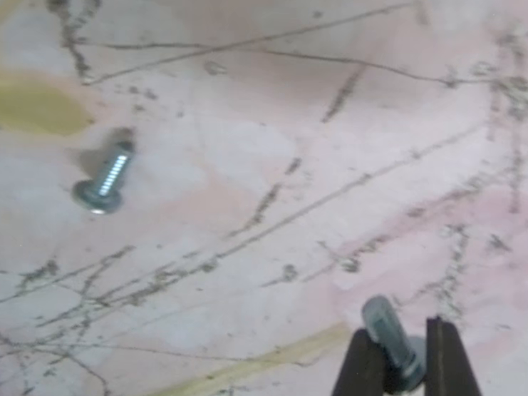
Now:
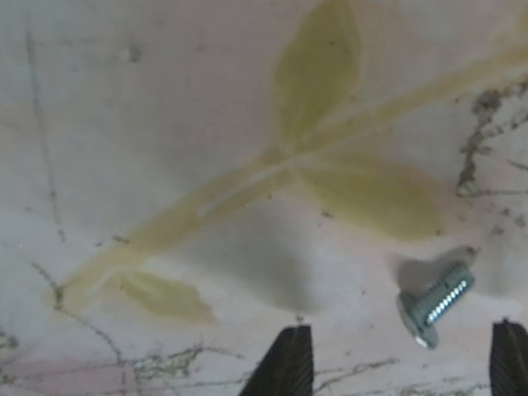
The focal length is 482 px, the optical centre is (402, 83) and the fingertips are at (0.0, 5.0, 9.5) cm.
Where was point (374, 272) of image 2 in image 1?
[63, 169]
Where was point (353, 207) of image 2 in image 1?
[10, 116]
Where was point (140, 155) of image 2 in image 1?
out of view
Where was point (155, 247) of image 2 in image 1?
out of view
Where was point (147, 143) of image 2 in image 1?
out of view
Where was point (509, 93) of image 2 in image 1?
out of view
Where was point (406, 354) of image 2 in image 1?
[138, 239]
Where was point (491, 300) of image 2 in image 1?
[174, 172]
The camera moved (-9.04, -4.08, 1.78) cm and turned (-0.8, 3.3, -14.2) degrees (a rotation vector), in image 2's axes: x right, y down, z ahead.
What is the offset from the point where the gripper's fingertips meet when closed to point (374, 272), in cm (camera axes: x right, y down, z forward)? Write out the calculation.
Match in image 1: (63, 169)
Lens distortion: small
Corrected for the turn = (63, 169) rotated by (0.8, -3.3, 14.2) degrees = (10, 73)
Shift in x = 10 - 374 = -364 px
Pixels from centre = 10 - 402 = -392 px
Depth = (focal length · move right - pixels from centre · move ahead) / shift = (482 · (-9.04) - (-392) · 1.78) / (-364) = (-4357.28 - (-697.76)) / (-364) = -3659.52 / (-364) = 10.1 cm
Right of the camera ≈ -0.6 cm
Down from the camera ≈ 3.7 cm
From the fingertips = (right, down, depth) - fingertips = (-0.6, 3.7, 10.1) - (0.0, 5.0, 9.5) = (-0.6, -1.3, 0.6) cm
Would the fingertips close on that exact spot? maybe
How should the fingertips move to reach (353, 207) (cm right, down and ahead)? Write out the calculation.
Match in image 1: (10, 116)
Lens distortion: small
Corrected for the turn = (10, 116) rotated by (0.8, -3.3, 14.2) degrees = (-33, 5)
Shift in x = -33 - 353 = -386 px
Pixels from centre = -33 - 402 = -435 px
Depth = (focal length · move right - pixels from centre · move ahead) / shift = (482 · (-9.04) - (-435) · 1.78) / (-386) = (-4357.28 - (-774.3)) / (-386) = -3582.98 / (-386) = 9.3 cm
Right of the camera ≈ -0.9 cm
Down from the camera ≈ 2.2 cm
From the fingertips = (right, down, depth) - fingertips = (-0.9, 2.2, 9.3) - (0.0, 5.0, 9.5) = (-0.9, -2.8, -0.2) cm
Would the fingertips close on that exact spot? no
